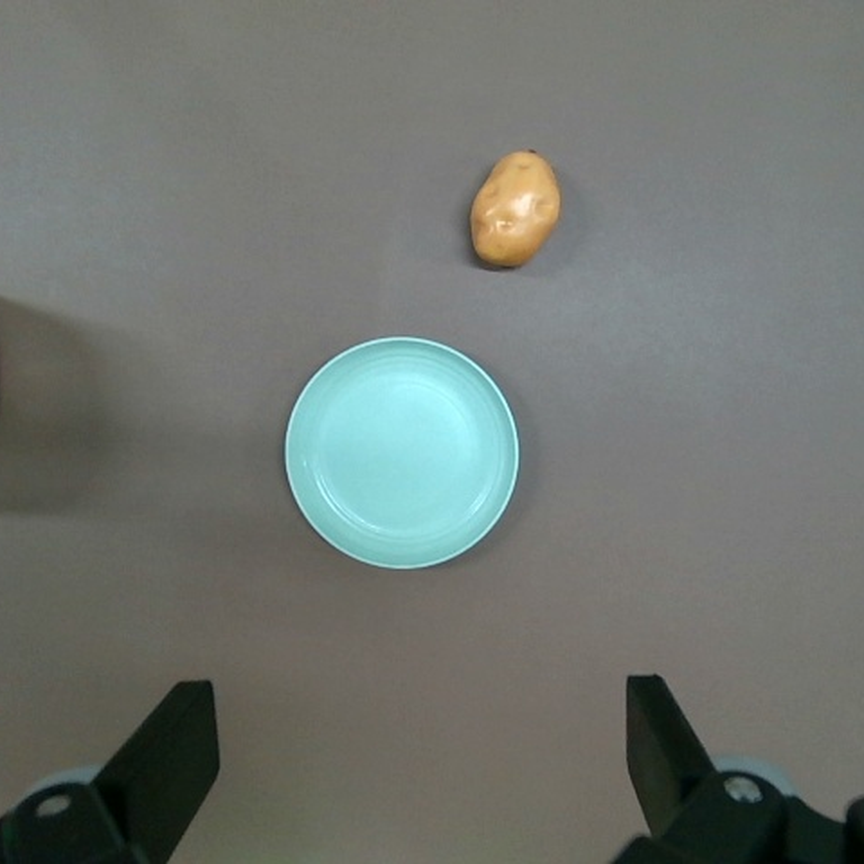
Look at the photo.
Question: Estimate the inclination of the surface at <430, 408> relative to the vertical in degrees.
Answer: 89

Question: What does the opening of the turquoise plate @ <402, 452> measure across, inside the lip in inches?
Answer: 7.3

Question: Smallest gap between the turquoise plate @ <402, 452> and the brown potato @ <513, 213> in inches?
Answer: 3.0

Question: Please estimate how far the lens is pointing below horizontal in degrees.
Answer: 84

